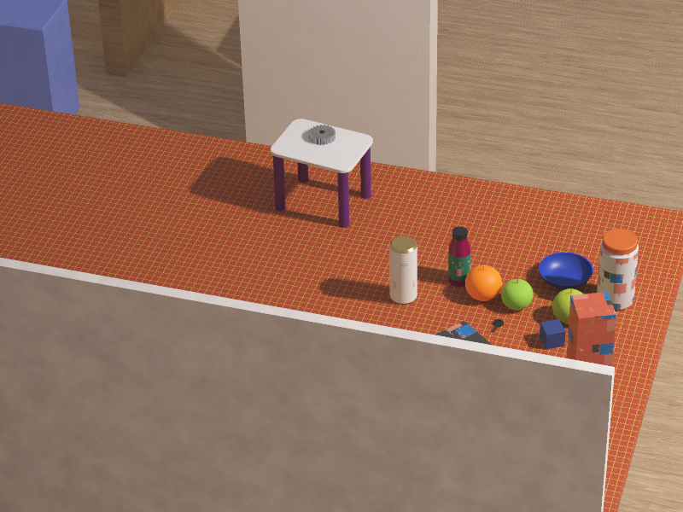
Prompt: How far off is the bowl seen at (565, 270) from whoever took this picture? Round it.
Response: 412 cm

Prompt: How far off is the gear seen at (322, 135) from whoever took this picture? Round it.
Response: 423 cm

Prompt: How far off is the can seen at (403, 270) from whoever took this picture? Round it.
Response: 399 cm

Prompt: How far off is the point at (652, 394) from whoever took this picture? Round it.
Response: 489 cm

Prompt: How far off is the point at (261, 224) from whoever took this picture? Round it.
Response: 427 cm

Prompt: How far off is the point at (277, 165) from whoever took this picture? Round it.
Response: 423 cm

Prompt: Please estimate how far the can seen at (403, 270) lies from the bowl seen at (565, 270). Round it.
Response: 35 cm

